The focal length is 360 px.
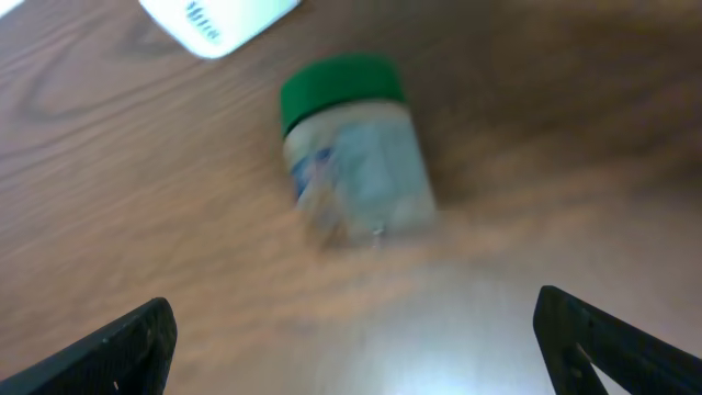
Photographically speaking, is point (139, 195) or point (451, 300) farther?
point (139, 195)

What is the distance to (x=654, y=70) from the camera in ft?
0.612

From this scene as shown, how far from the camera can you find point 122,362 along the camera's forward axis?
70 millimetres

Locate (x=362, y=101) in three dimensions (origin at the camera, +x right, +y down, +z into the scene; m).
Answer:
(0.006, -0.041, 0.155)

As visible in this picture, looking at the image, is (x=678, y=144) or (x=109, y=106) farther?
(x=109, y=106)

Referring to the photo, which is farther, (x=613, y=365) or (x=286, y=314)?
(x=286, y=314)

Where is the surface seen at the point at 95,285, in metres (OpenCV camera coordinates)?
(-0.183, 0.065, 0.256)

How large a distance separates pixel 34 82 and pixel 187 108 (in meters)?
0.156

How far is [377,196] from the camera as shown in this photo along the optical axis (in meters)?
0.153

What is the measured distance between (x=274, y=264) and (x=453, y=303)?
0.110m

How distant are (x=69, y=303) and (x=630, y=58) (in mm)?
396

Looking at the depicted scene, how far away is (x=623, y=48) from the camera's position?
0.628ft

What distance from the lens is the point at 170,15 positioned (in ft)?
0.675

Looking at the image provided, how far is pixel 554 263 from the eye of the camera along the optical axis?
187 mm

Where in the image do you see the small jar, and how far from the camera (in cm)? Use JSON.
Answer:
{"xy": [357, 165], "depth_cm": 15.3}

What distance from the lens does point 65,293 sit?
0.262 m

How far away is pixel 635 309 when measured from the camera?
176mm

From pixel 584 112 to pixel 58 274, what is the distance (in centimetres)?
37.0
